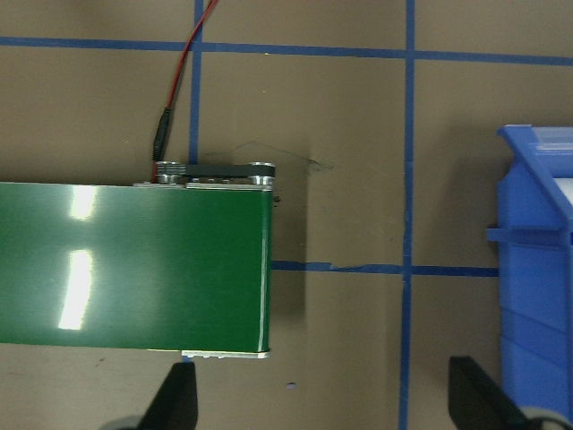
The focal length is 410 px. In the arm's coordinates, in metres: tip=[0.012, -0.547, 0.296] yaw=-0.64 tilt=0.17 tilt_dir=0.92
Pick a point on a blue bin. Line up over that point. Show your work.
Blue bin: at (534, 236)
Where the gripper would land: (301, 289)
Offset right in the picture ≈ 0.210 m
Offset up in the picture ≈ 0.051 m
Picture right, in the arm's axes = (cos(yaw), sin(yaw)) = (cos(-0.64), sin(-0.64)) = (0.802, -0.597)
Picture up, in the arm's axes = (-sin(yaw), cos(yaw)) = (0.597, 0.802)
Move = offset right × picture right + offset up × picture up = 0.210 × (0.802, -0.597) + 0.051 × (0.597, 0.802) = (0.199, -0.084) m
New position = tip + move = (0.012, -0.547) + (0.199, -0.084) = (0.211, -0.631) m
Distance to move = √(0.199² + (-0.084)²) = 0.216 m
Lined up already (within 0.02 m)? 0.216 ≥ 0.02, so no
